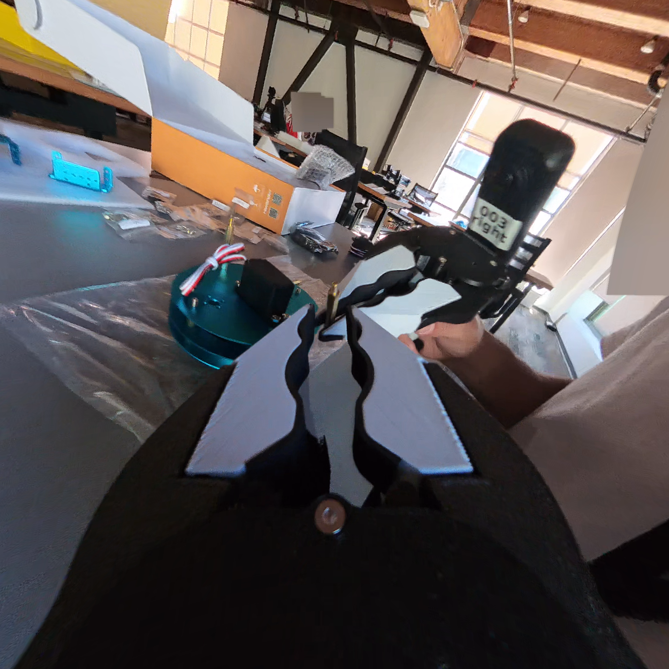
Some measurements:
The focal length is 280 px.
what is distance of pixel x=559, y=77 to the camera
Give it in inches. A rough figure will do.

170 in.

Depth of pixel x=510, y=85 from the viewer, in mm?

4686 mm.

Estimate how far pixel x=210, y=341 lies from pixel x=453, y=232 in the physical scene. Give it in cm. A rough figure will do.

21 cm.

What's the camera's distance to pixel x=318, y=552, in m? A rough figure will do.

0.05 m.

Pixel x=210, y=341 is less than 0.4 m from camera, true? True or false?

True.

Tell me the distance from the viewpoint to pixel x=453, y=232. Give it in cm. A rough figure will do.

24 cm.

